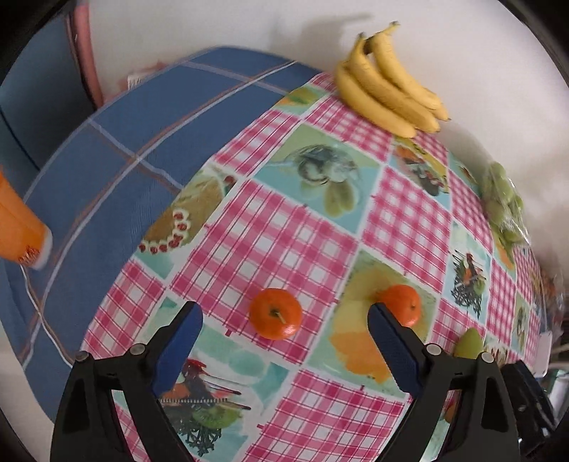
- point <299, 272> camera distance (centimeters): 18
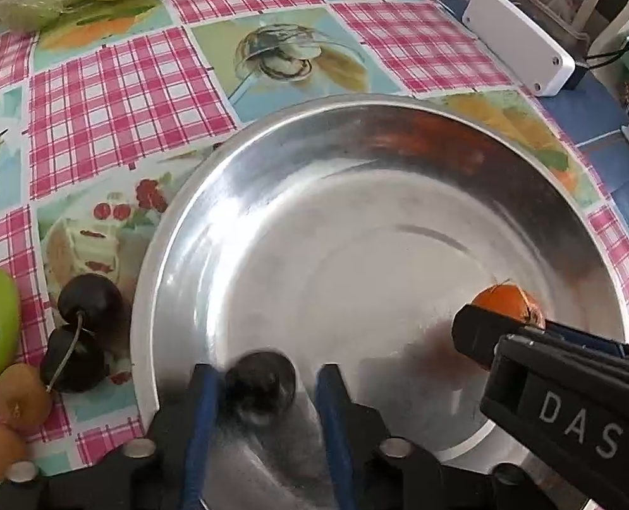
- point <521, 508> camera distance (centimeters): 6
